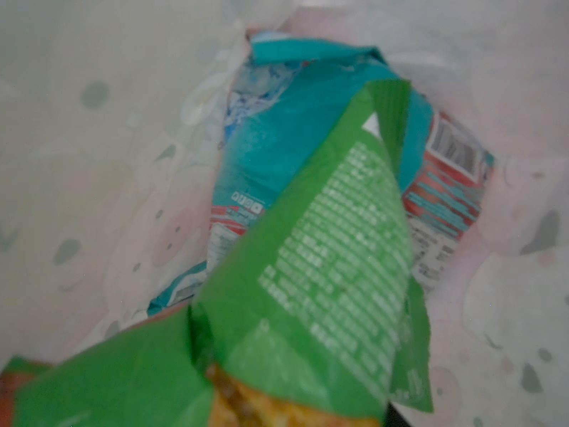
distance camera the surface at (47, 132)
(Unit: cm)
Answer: The depth is 14.0 cm.
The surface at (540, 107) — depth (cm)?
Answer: About 11.3 cm.
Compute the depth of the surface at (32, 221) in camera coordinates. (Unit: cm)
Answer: I'd estimate 15.0 cm.
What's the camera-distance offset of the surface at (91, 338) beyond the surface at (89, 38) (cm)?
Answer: Close to 3.5 cm.
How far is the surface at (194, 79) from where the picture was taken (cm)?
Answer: About 12.9 cm from the camera.
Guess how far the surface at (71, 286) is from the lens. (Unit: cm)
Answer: I'd estimate 15.8 cm.
